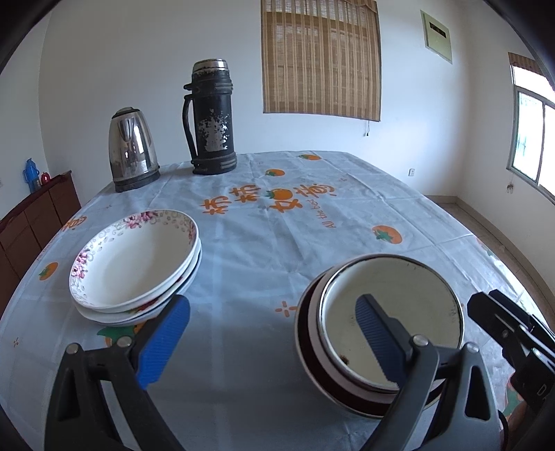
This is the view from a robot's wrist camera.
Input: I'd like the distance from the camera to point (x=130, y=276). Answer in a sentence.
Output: The camera is separated from point (x=130, y=276) by 21.2 cm.
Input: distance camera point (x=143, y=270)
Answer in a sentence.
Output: From the viewpoint of this photo, point (x=143, y=270) is 22.1 cm away.
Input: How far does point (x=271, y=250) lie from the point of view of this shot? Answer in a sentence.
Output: Point (x=271, y=250) lies at roughly 27.9 cm from the camera.
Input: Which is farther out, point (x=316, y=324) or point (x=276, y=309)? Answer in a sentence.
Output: Out of point (x=316, y=324) and point (x=276, y=309), the one further from the camera is point (x=276, y=309).
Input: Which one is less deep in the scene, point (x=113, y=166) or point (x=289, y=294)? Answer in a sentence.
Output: Looking at point (x=113, y=166) and point (x=289, y=294), the camera sits closer to point (x=289, y=294).
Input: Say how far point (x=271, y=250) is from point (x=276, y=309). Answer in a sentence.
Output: Point (x=271, y=250) and point (x=276, y=309) sit about 9.4 cm from each other.
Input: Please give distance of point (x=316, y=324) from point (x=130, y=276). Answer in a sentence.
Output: Going straight from point (x=316, y=324) to point (x=130, y=276) covers 21.9 cm.
